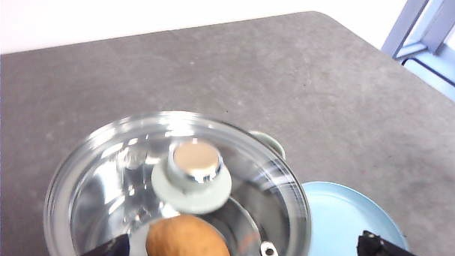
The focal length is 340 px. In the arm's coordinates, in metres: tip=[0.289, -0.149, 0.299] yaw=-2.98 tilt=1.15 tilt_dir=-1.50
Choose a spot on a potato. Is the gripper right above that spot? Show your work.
Potato: pixel (188, 251)
Where the gripper would land: below the image
Offset right in the image: about -0.021 m
Offset up in the image: about 0.103 m
Image right, in the arm's axes = (cos(yaw), sin(yaw)) = (cos(-2.98), sin(-2.98)) = (-0.987, -0.161)
Image up, in the arm's axes = (-sin(yaw), cos(yaw)) = (0.161, -0.987)
Move = offset right * image right + offset up * image up = -0.021 * (-0.987, -0.161) + 0.103 * (0.161, -0.987) = (0.037, -0.098) m
New position = tip + move = (0.289, -0.149) + (0.037, -0.098) = (0.326, -0.247) m
Distance to move = sqrt(0.037^2 + (-0.098)^2) = 0.105 m
Lined up (within 0.02 m)? 0.105 >= 0.02, so no
